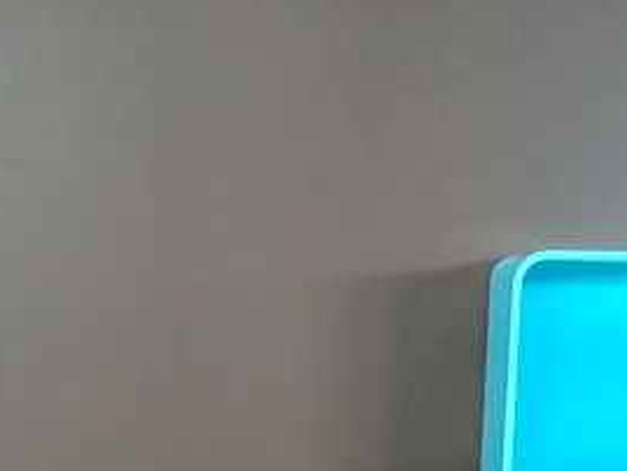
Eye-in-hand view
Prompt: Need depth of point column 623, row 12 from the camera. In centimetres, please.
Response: about 48 cm

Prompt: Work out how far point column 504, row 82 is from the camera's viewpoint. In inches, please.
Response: about 19 in

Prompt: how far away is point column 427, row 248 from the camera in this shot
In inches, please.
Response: about 19 in

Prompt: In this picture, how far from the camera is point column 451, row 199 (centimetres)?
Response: about 49 cm

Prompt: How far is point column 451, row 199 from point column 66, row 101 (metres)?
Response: about 0.21 m

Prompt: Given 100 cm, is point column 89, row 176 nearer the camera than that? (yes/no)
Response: yes

